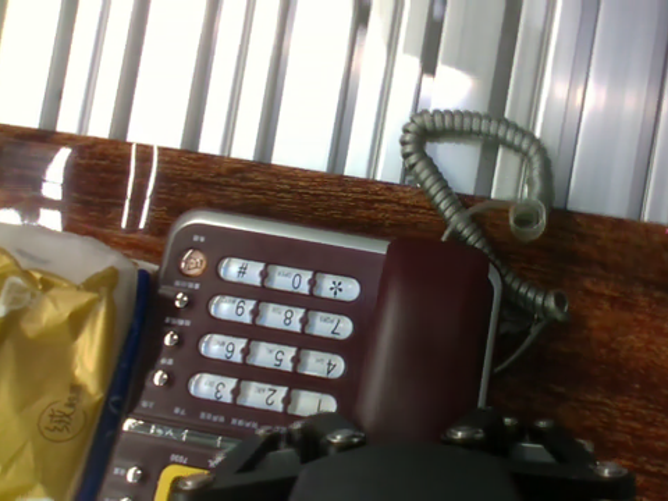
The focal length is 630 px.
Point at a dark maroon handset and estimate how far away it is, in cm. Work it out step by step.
Position in the image: (425, 376)
Endpoints: (371, 334), (487, 357)
Apparent size = √((487 − 371)² + (357 − 334)²) = 118 px
Physical size ≈ 5.5 cm
Depth = focal length × physical size ÷ apparent size = 630 × 5.5 ÷ 118 = 29.4 cm
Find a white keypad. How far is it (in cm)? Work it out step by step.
Position in the image: (269, 355)
Endpoints: (249, 352), (292, 359)
Apparent size = √((292 − 249)² + (359 − 352)²) = 44 px
Physical size ≈ 2.0 cm
Depth = focal length × physical size ÷ apparent size = 630 × 2.0 ÷ 44 = 28.6 cm
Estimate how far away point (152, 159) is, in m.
0.336
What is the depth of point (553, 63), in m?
0.332
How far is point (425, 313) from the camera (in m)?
0.291
